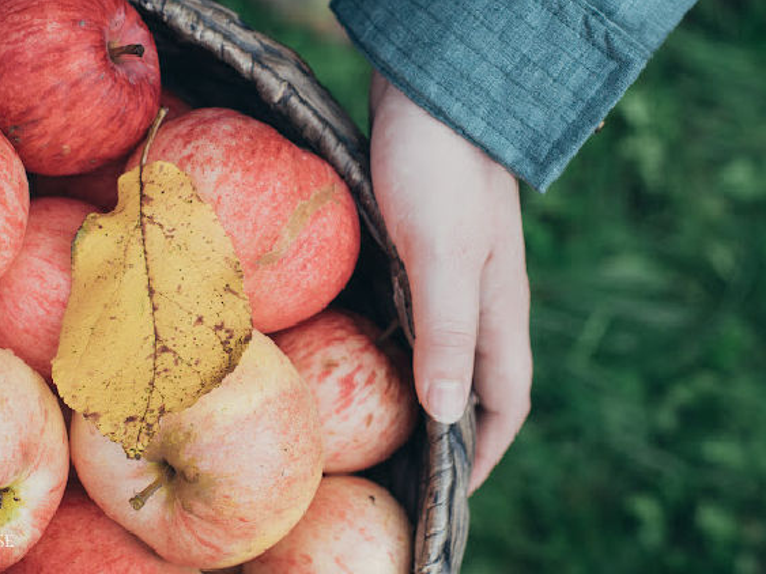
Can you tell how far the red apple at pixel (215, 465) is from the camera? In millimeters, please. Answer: 352 mm
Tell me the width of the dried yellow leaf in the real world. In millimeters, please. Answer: 52 mm
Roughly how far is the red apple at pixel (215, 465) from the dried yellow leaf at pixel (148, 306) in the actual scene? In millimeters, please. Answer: 50 mm
